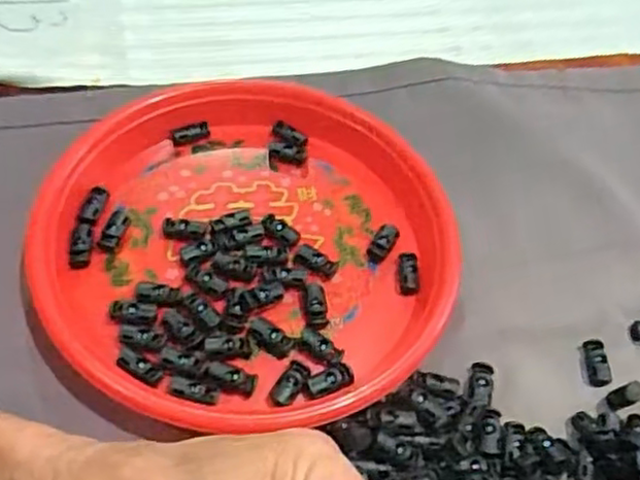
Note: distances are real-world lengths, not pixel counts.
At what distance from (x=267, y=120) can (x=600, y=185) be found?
252mm

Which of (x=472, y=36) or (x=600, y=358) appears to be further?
(x=472, y=36)

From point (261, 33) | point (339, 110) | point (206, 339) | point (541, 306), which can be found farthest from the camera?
point (261, 33)

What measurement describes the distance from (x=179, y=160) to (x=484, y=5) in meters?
0.334

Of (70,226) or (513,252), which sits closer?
(70,226)

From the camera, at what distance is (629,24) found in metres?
0.644

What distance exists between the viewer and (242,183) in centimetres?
47.5

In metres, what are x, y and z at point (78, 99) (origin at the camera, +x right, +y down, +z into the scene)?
(-0.178, -0.104, 0.506)

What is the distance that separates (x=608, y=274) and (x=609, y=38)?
271mm

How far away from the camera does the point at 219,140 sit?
19.68 inches

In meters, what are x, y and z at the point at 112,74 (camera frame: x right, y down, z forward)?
(-0.162, -0.129, 0.536)

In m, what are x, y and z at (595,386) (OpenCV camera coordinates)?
(0.164, 0.088, 0.416)

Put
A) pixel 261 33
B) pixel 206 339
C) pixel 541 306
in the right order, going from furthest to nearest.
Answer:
pixel 261 33 > pixel 541 306 > pixel 206 339

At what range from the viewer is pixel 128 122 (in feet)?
1.556

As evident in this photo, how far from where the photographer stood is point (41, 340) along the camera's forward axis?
37.6 centimetres

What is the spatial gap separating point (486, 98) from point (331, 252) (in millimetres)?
195

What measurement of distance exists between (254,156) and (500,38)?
265 mm

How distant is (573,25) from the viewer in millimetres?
636

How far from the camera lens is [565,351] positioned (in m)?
0.429

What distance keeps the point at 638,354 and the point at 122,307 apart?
316mm

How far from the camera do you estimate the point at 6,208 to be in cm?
46.8

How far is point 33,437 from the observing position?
0.677 feet

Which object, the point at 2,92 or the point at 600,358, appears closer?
the point at 600,358
